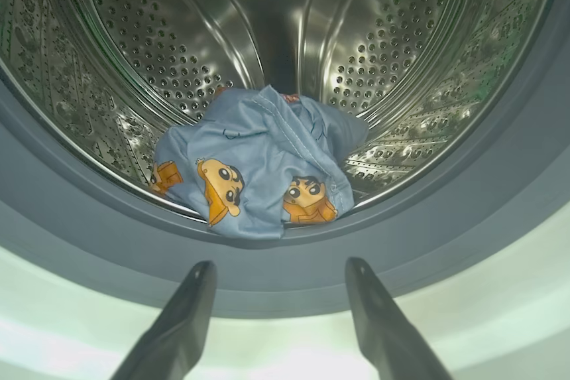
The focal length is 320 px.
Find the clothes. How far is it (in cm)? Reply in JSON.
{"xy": [257, 168], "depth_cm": 21.9}
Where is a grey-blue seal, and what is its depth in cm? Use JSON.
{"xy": [494, 178], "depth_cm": 15.7}
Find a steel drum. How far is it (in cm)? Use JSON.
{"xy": [396, 60], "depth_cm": 39.6}
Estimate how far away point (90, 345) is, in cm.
20.1
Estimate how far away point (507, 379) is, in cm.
23.2
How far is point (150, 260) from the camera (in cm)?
17.8
